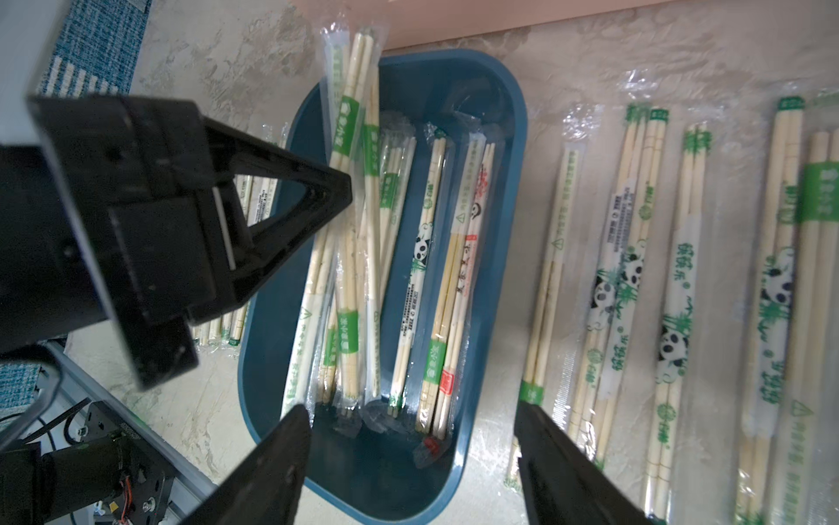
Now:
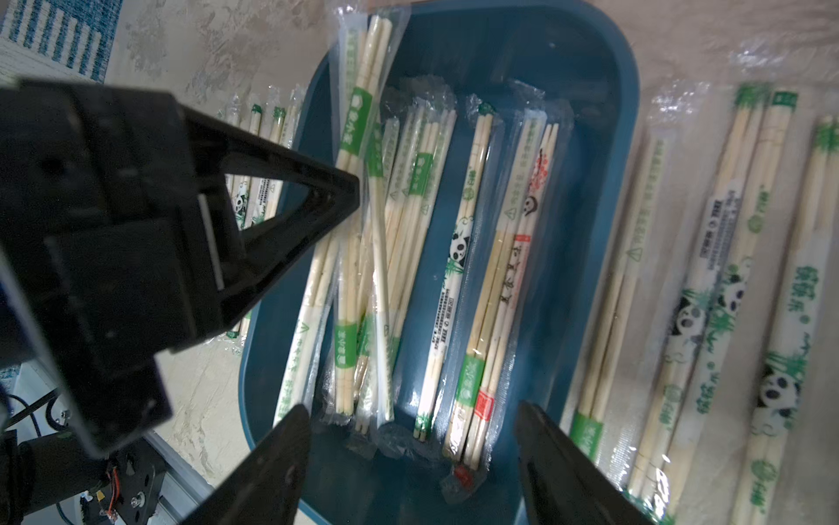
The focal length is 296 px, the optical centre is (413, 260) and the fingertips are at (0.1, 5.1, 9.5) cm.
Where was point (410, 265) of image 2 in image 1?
[383, 266]
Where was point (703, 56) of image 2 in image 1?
[601, 84]
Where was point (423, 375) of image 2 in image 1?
[394, 359]
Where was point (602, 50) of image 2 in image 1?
[503, 91]
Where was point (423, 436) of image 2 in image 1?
[396, 413]
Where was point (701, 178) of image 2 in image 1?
[605, 179]
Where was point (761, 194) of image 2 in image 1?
[648, 189]
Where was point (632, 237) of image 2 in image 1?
[556, 230]
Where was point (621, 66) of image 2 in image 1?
[515, 106]
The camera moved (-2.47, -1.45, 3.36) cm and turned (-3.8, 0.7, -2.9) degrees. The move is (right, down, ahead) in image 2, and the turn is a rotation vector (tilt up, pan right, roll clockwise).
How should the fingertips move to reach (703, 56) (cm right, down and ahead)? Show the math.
Same point in image 1: (601, 84)
Lens distortion: small
With the camera's turn undone = (601, 84) rotated by (3.8, -0.7, 2.9) degrees = (613, 68)
Shift in x = 613 - 703 = -90 px
Pixels from centre = 613 - 413 = 200 px
Depth = (focal length · move right - pixels from centre · move ahead) / shift = (296 · (-2.47) - 200 · 3.36) / (-90) = (-731.12 - 672) / (-90) = -1403.12 / (-90) = 15.6 cm
Right of the camera ≈ 15.4 cm
Down from the camera ≈ -10.1 cm
Offset = (right, down, depth) - fingertips = (15.4, -10.1, 15.6) - (0.1, 5.1, 9.5) = (15.3, -15.2, 6.1) cm
If I closed now, would that point be between the fingertips? no
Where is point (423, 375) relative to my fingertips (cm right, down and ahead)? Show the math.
Same point in image 1: (394, 359)
Lens distortion: small
With the camera's turn undone = (394, 359) rotated by (3.8, -0.7, 2.9) degrees = (386, 337)
Shift in y = 337 - 375 = -38 px
Pixels from centre = 337 - 260 = 77 px
Depth = (focal length · move down - pixels from centre · move ahead) / shift = (296 · (-1.45) - 77 · 3.36) / (-38) = (-429.2 - 258.72) / (-38) = -687.92 / (-38) = 18.1 cm
Right of the camera ≈ 0.6 cm
Down from the camera ≈ 6.5 cm
Offset = (right, down, depth) - fingertips = (0.6, 6.5, 18.1) - (0.1, 5.1, 9.5) = (0.5, 1.4, 8.6) cm
If I closed now, would that point be between the fingertips? no
